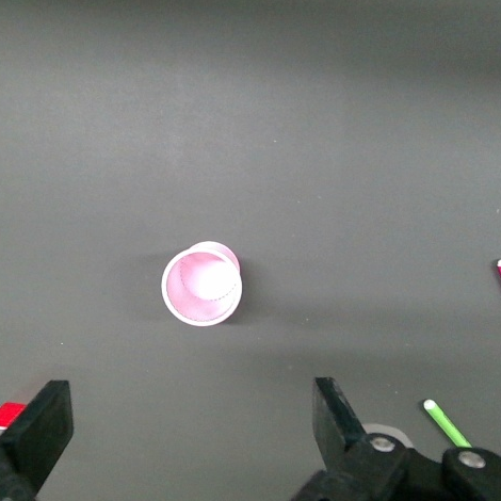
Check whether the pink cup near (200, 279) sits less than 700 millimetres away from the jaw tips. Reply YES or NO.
YES
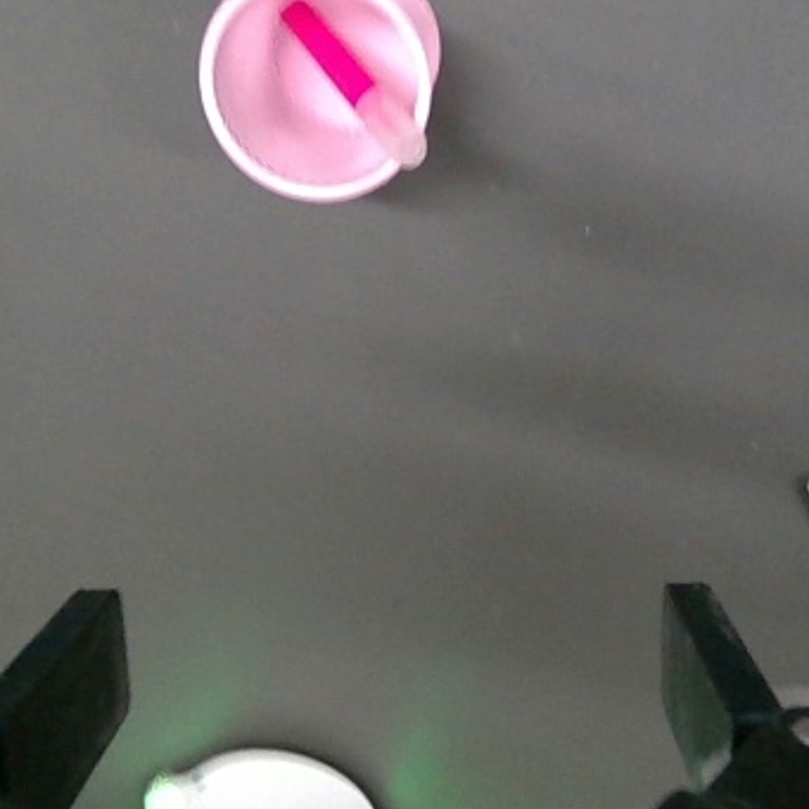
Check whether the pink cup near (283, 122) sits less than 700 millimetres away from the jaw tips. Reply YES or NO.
YES
